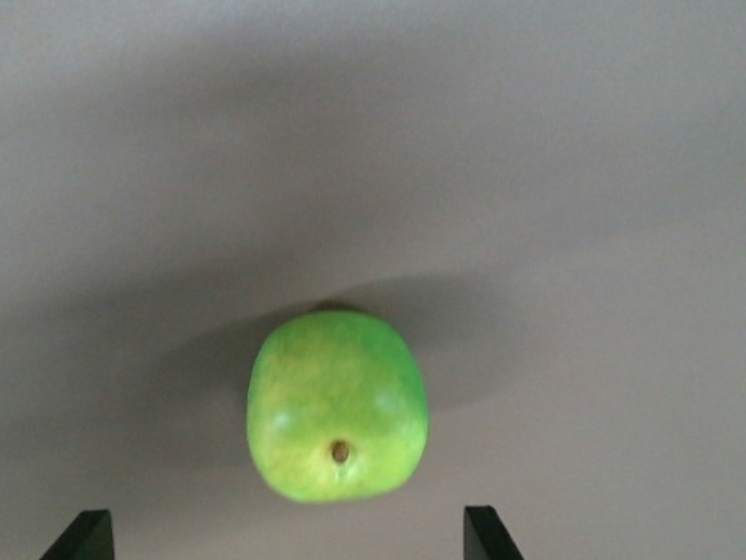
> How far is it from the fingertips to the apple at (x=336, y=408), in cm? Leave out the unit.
7.3
